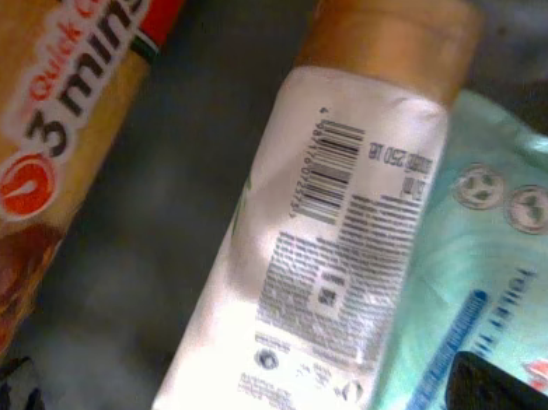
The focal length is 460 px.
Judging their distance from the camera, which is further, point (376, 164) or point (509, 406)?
point (376, 164)

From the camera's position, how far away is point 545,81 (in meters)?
0.153

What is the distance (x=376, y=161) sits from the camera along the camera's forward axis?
0.112 metres

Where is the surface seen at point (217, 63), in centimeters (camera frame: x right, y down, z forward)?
(-1.9, -4.9, 15.7)

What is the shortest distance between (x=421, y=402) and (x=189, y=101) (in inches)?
4.79

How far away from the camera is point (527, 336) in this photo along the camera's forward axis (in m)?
0.128

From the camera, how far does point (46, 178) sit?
0.401 feet

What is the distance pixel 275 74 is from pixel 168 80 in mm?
37

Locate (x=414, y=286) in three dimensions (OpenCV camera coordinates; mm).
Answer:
(41, 24, 137)

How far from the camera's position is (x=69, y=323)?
0.545 ft

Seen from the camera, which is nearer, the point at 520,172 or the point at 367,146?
the point at 367,146

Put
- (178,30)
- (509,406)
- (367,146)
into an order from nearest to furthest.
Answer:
(509,406) → (367,146) → (178,30)

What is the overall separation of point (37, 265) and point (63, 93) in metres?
0.055

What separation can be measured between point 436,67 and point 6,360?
0.592 feet

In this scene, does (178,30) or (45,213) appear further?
(178,30)

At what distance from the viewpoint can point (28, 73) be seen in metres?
0.107

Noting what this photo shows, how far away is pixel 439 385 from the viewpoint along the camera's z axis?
0.435 feet

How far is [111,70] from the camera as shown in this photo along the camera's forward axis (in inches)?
4.89

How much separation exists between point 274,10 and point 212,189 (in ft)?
0.211

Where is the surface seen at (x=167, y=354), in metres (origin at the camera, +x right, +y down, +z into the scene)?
(-0.040, 0.056, 0.166)

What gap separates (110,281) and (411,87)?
12.1cm

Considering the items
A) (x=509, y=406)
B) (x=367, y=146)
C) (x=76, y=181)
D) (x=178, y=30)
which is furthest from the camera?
(x=178, y=30)

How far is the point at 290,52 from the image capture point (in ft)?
0.512
